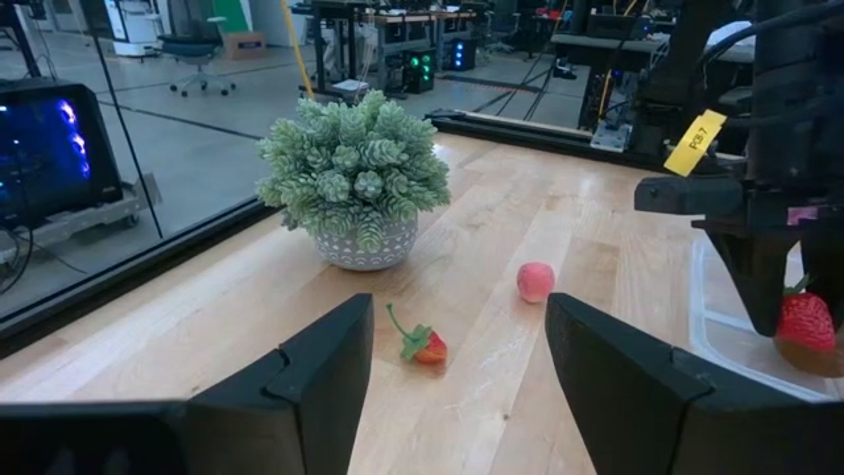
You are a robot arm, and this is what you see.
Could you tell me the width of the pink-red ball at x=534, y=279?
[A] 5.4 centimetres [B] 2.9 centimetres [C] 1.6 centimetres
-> [B] 2.9 centimetres
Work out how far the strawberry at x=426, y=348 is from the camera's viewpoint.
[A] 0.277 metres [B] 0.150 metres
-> [A] 0.277 metres
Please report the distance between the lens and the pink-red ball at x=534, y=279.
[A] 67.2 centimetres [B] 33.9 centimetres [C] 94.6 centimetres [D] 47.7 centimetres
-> [B] 33.9 centimetres
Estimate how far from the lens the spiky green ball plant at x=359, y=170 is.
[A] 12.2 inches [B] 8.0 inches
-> [A] 12.2 inches
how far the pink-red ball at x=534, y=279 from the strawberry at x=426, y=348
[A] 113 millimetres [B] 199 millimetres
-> [A] 113 millimetres
